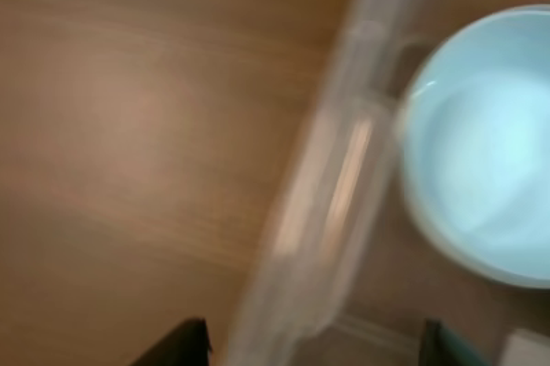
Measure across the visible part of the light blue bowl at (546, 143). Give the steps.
Physical size: about 12.0 cm
Edges: (545, 6), (545, 286)
Size in pixels = 286 - 6 = 280 px
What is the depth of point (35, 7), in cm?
27.7
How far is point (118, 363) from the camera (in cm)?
25.1
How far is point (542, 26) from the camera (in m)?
0.198
